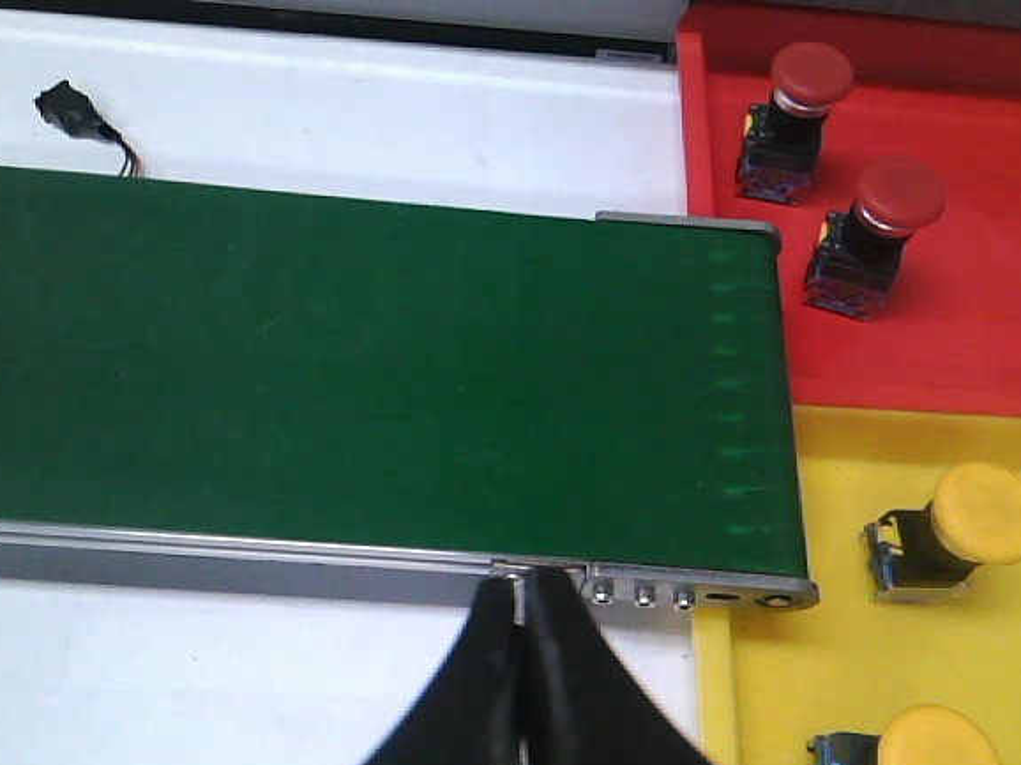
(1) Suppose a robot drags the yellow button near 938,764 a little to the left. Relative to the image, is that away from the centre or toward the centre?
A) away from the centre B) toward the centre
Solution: B)
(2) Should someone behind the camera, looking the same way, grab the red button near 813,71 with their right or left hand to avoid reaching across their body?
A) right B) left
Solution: A)
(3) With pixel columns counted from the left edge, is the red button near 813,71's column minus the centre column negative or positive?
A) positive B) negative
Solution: A)
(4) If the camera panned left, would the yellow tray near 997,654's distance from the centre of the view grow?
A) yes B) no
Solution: A)
